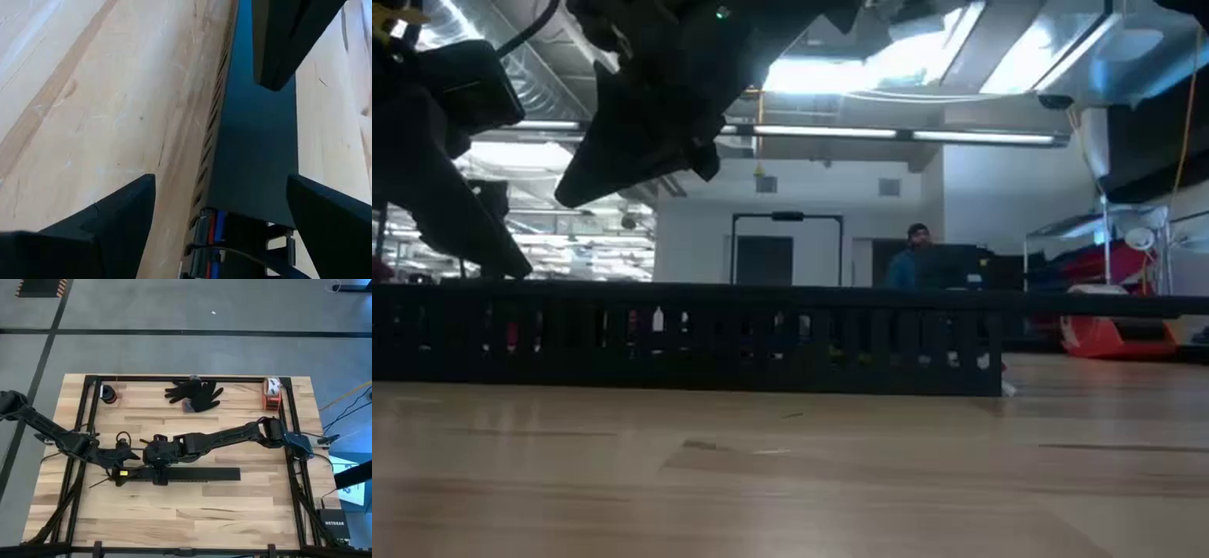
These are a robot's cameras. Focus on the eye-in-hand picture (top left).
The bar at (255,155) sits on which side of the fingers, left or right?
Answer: right
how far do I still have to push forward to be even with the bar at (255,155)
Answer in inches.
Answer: 1.3
